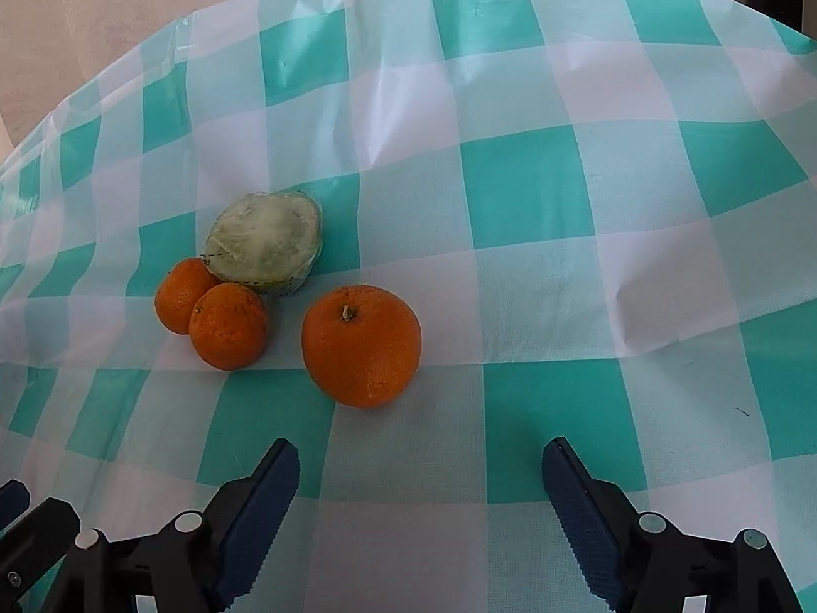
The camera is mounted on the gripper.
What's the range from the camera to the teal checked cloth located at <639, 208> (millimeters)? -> It's 149 millimeters away.
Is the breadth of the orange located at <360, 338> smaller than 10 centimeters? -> yes
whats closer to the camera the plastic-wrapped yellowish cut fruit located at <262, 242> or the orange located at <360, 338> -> The orange is closest.
